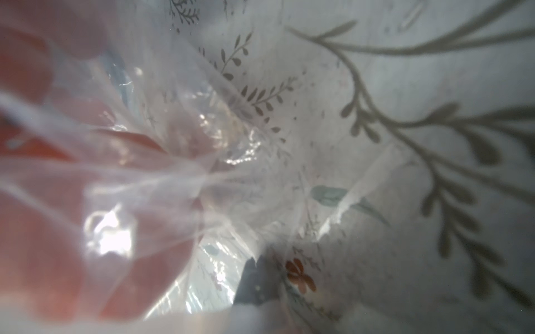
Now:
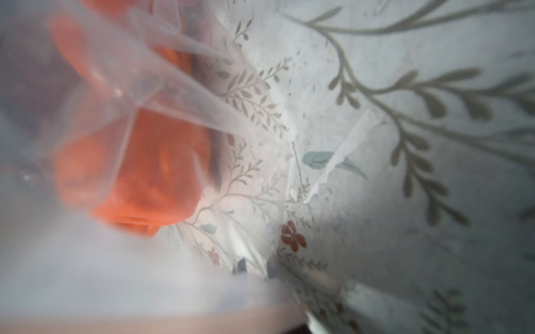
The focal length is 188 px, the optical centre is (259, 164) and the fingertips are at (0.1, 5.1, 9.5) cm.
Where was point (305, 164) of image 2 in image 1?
[313, 199]
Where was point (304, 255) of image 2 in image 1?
[313, 299]
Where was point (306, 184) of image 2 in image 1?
[315, 222]
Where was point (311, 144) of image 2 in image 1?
[321, 177]
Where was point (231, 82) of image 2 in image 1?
[230, 100]
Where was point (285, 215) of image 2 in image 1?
[291, 251]
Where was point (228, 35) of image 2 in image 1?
[227, 49]
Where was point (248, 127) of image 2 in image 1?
[250, 149]
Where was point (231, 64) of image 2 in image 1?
[230, 80]
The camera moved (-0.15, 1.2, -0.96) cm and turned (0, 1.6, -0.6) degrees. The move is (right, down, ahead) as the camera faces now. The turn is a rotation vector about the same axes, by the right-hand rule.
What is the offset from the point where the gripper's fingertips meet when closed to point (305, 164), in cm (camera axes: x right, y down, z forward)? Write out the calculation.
In image 1: (313, 199)
Lens distortion: small
With the camera's turn undone = (313, 199) rotated by (0, -1.6, 0.6) degrees = (307, 199)
Shift in y = 199 - 164 = 35 px
Pixels from centre = 199 - 164 = 35 px
Depth = (focal length * move down - pixels from centre * move ahead) / shift = (188 * 1.2 - 35 * (-0.96)) / 35 = (225.6 - (-33.6)) / 35 = 259.2 / 35 = 7.4 cm
Right of the camera = (x - centre x) * depth / focal length = (305 - 259) * 7.4 / 188 = 1.8 cm
Down from the camera = (y - centre y) * depth / focal length = (164 - 164) * 7.4 / 188 = 0.0 cm
Offset = (right, down, depth) - fingertips = (1.8, 0.0, 7.4) - (0.1, 5.1, 9.5) = (1.7, -5.1, -2.1) cm
Between the fingers? no
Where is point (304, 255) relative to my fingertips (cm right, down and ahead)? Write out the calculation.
In image 1: (313, 299)
Lens distortion: small
With the camera's turn undone = (313, 299) rotated by (0, -1.6, 0.6) degrees = (306, 299)
Shift in y = 299 - 255 = 44 px
Pixels from centre = 299 - 164 = 135 px
Depth = (focal length * move down - pixels from centre * move ahead) / shift = (188 * 1.2 - 135 * (-0.96)) / 44 = (225.6 - (-129.6)) / 44 = 355.2 / 44 = 8.1 cm
Right of the camera: about 1.9 cm
Down from the camera: about 3.7 cm
Offset = (right, down, depth) - fingertips = (1.9, 3.7, 8.1) - (0.1, 5.1, 9.5) = (1.8, -1.4, -1.4) cm
Between the fingers? no
